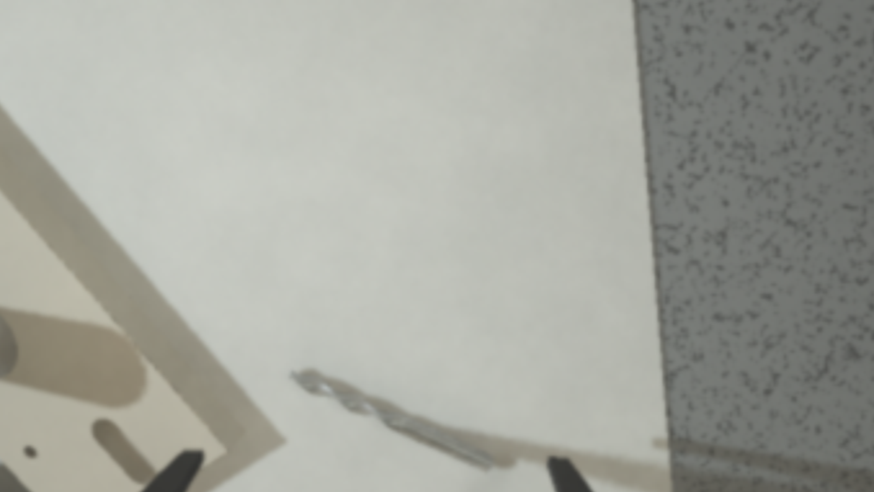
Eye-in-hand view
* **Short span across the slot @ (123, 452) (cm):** 1.3 centimetres
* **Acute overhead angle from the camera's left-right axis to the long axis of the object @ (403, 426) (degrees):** 22°
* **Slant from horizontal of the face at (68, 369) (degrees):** 0°
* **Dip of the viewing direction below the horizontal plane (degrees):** 75°
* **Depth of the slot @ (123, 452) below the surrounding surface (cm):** 0.6 centimetres
